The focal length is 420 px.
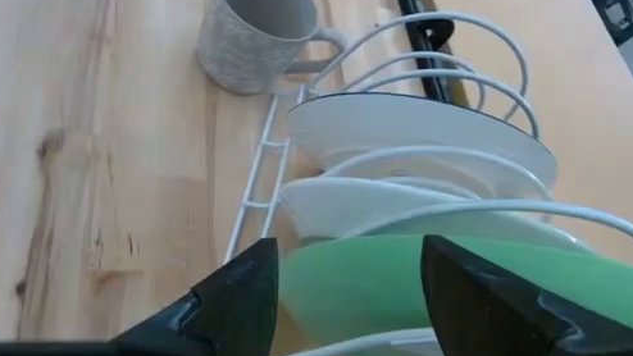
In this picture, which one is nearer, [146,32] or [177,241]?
[177,241]

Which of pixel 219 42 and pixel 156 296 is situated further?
pixel 219 42

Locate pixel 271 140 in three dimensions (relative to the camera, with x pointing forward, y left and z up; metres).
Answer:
(0.425, 0.047, 0.038)

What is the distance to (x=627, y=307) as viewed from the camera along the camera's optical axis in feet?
0.518

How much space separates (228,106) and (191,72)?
5.0 cm

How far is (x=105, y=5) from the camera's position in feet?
1.322

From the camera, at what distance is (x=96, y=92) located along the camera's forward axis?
1.170ft

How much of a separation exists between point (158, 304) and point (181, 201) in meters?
0.087

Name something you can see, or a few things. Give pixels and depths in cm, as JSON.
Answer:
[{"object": "green plate", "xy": [373, 284], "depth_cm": 19.5}]

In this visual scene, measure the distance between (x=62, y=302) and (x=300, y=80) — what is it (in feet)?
1.078

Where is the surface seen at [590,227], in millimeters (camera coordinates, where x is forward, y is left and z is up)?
(662, -434, -79)

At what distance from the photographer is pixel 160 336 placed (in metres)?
0.059

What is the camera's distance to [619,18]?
322.0 centimetres

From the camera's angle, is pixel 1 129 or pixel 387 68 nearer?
pixel 1 129

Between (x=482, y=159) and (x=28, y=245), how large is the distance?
0.309 m

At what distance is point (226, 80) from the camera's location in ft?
1.352

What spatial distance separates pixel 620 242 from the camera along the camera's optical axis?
0.687 metres

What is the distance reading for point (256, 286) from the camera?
0.261 ft
